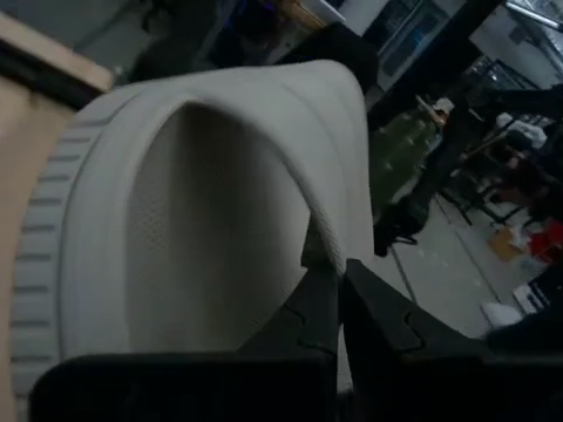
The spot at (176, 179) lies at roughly 12.1 cm from the camera.
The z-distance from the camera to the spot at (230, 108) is 10.0 cm.
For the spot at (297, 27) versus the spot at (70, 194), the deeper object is the spot at (297, 27).
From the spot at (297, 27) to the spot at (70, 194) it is 287.1 cm.
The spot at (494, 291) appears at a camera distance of 436.4 cm.
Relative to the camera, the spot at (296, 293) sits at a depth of 8.1 cm.
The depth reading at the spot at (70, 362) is 3.6 cm.
